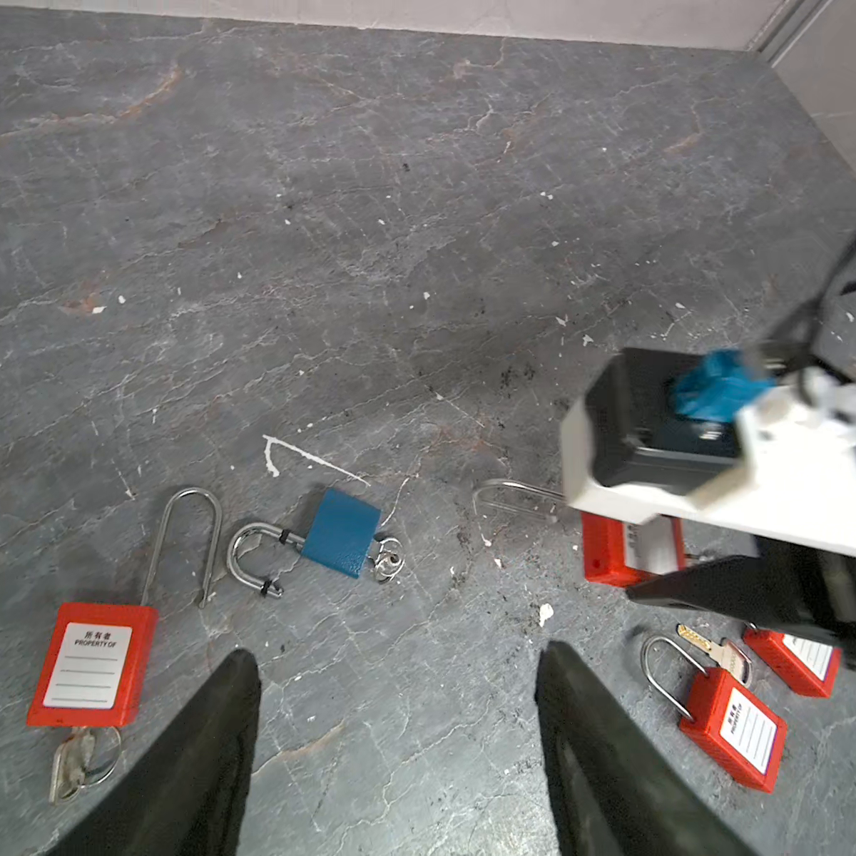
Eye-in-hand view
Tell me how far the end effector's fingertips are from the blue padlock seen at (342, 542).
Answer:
0.171 m
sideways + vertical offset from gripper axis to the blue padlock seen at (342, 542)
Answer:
left: 0.029 m, then down: 0.092 m
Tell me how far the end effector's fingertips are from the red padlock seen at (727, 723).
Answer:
0.276 m
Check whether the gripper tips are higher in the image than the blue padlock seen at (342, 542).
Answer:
no
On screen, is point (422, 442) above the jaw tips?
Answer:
yes
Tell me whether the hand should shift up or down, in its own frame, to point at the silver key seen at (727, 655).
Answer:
down
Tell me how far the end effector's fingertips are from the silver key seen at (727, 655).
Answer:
0.311 m
